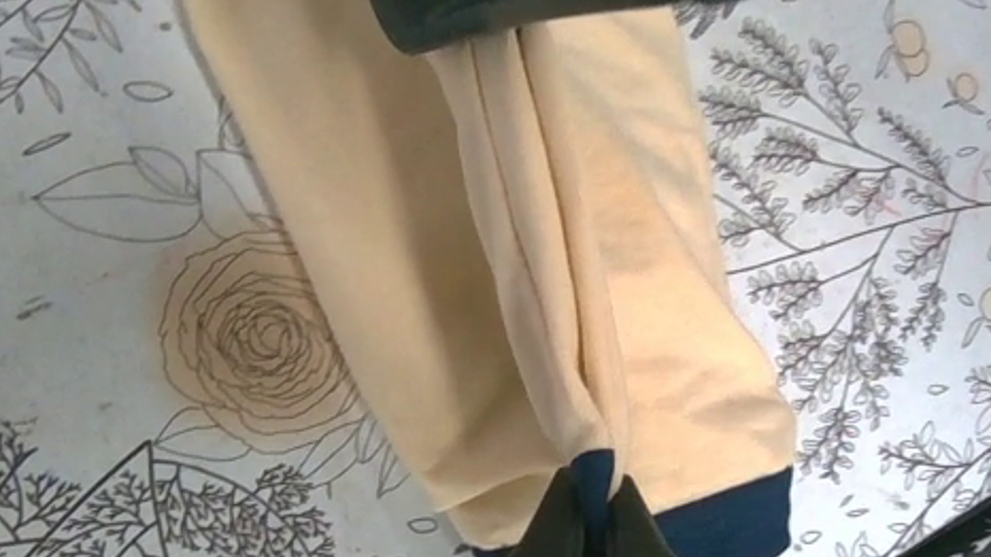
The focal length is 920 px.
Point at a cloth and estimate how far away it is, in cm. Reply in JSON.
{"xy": [488, 173], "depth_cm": 13.8}
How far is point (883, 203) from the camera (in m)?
0.219
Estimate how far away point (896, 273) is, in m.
0.221
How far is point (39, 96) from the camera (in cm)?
15.4
